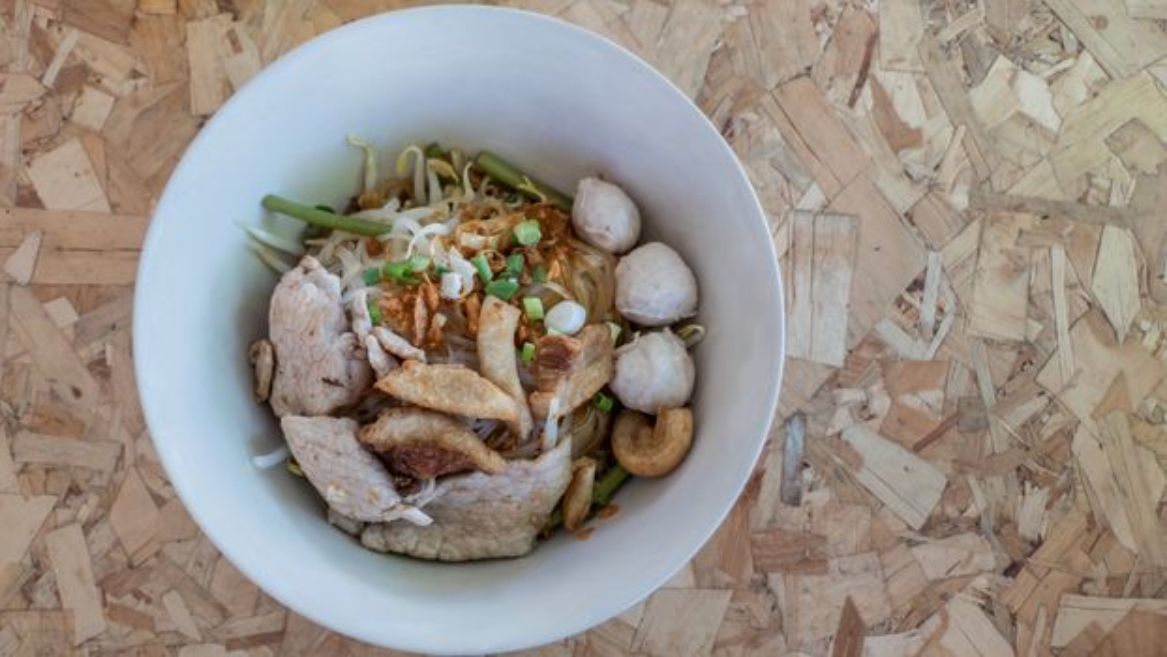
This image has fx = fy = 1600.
width of the white meatball at pixel (655, 286) in scene: 26 mm.
the steamed meat slice at pixel (483, 513) longest dimension: 61 mm.
depth to the white meatball at pixel (655, 286): 464 mm.
